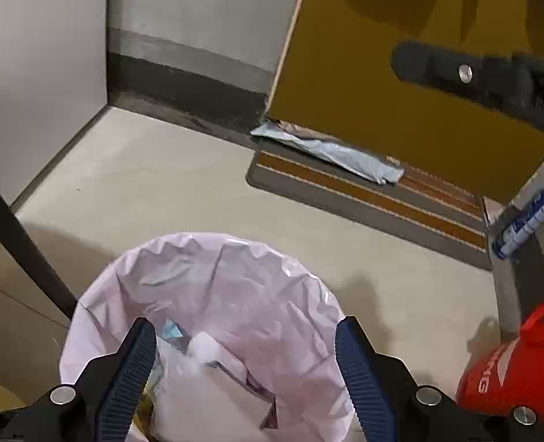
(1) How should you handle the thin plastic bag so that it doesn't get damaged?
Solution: Grip gently, avoid tearing it
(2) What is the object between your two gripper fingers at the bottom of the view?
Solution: It is an open, pale pink plastic bag with some things inside, which look like rubbish.
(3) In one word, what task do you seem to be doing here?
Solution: Tidying
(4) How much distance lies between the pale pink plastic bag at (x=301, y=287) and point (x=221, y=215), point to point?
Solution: ~41.1 cm
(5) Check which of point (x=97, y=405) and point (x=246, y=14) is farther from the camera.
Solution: point (x=246, y=14)
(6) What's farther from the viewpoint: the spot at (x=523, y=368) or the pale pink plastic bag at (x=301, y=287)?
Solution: the spot at (x=523, y=368)
